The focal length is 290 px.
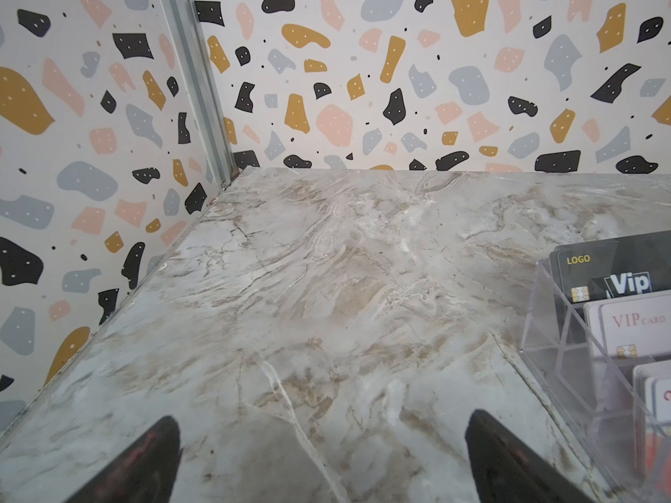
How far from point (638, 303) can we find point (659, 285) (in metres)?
0.028

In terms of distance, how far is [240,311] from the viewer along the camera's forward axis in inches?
10.22

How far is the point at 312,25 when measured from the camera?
405 millimetres

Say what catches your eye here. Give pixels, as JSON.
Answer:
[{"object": "clear case", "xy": [550, 326]}]

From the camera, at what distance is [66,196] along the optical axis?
11.00 inches

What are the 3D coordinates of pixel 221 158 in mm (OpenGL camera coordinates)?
(-195, 146, -498)

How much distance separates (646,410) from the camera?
142mm

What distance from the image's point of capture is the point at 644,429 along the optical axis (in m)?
0.144

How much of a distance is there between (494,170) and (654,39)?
0.194 m

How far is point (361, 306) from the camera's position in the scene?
0.259 m

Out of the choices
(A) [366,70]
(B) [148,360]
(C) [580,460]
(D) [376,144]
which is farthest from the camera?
(D) [376,144]

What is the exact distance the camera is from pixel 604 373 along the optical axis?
158 millimetres

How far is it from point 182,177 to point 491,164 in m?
0.472

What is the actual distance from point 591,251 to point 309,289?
0.683 feet

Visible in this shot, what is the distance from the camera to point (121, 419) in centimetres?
19.0

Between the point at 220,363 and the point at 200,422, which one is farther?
the point at 220,363

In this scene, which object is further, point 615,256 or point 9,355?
point 9,355

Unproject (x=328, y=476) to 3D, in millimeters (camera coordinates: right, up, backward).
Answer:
(-4, -121, -163)
